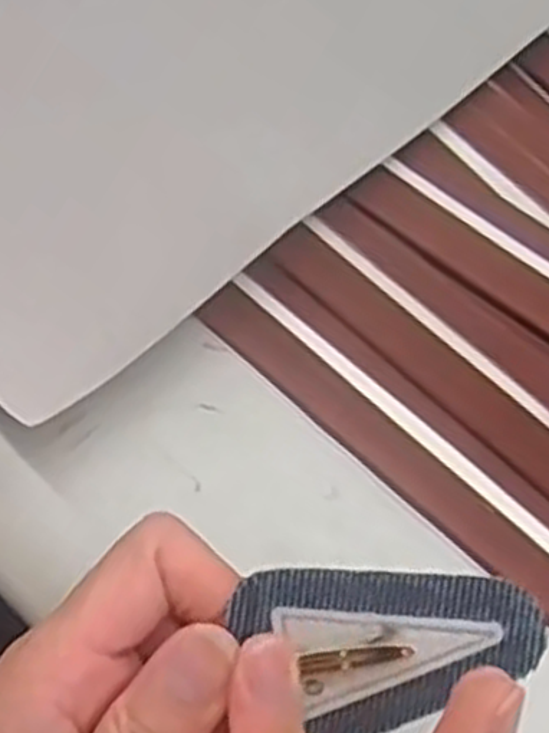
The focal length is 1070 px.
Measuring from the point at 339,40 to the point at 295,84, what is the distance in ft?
0.07

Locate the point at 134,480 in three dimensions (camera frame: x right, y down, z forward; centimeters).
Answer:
(-4.1, 3.3, 30.7)

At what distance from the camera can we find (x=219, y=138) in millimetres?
332

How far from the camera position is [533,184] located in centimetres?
32.7

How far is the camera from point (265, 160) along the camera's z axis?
325mm

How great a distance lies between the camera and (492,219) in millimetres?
322

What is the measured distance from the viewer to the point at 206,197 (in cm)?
32.2

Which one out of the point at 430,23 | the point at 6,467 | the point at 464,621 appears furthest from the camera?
the point at 430,23

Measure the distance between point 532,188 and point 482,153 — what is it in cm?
1.9

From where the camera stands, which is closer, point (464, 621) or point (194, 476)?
point (464, 621)

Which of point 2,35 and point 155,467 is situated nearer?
point 155,467

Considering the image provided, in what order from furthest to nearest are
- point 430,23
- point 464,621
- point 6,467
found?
point 430,23 → point 6,467 → point 464,621

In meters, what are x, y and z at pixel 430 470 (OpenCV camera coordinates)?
(0.045, 0.030, 0.308)

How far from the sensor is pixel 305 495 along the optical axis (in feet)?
1.01

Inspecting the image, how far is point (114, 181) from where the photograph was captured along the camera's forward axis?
0.33m

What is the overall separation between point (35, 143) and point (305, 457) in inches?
5.20

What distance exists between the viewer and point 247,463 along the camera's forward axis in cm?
31.1

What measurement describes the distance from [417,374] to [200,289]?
2.70 inches

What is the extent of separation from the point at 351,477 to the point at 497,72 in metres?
0.14

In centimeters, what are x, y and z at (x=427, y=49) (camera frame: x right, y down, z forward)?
(4.8, -9.9, 33.9)

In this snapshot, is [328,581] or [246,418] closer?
[328,581]

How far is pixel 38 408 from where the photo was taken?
0.956 ft

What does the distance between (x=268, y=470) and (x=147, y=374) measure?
4.7cm
